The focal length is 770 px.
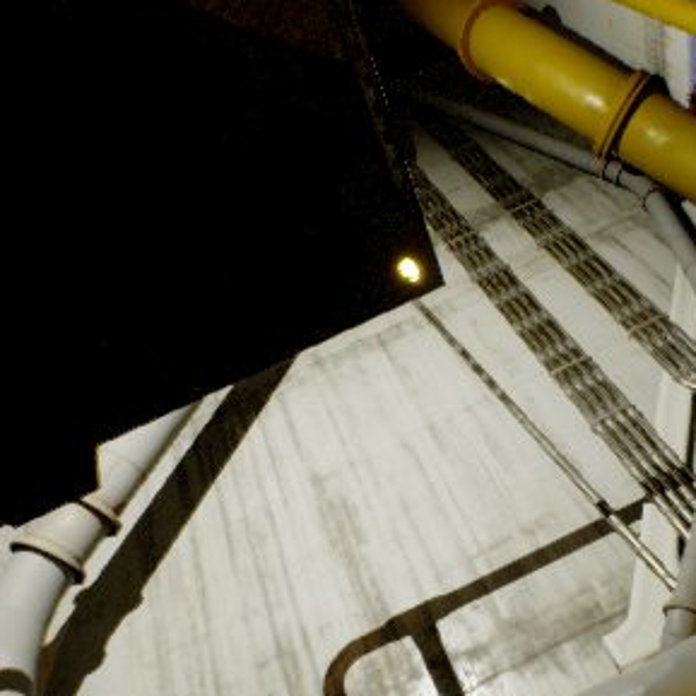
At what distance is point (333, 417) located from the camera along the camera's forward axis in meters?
8.39

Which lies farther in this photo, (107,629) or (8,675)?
(107,629)

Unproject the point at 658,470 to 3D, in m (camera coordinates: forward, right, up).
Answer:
(6.16, 2.64, -1.04)

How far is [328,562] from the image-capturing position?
22.5ft

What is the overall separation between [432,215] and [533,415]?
4142 mm

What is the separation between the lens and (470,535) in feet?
21.3

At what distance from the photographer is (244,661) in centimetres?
635

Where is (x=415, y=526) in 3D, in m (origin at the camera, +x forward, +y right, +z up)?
(6.81, 0.62, -1.63)

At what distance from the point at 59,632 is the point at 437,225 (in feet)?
21.5

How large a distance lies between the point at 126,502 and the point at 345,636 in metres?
2.33

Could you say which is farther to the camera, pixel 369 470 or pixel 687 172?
pixel 687 172

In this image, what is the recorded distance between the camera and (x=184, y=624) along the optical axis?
22.7 feet

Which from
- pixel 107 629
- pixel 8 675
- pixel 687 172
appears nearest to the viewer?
pixel 8 675

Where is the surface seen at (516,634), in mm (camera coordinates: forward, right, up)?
(5580, 1305, -2221)

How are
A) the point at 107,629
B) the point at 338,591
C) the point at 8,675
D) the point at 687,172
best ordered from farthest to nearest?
the point at 687,172
the point at 107,629
the point at 338,591
the point at 8,675

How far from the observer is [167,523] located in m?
8.04

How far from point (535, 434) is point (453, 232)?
3971 mm

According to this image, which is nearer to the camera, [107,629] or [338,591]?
[338,591]

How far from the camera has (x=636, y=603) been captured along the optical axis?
5299 mm

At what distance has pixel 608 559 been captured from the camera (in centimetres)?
579

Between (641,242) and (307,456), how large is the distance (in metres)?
4.55

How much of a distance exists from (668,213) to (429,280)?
5471 mm

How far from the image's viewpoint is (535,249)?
9.48 meters
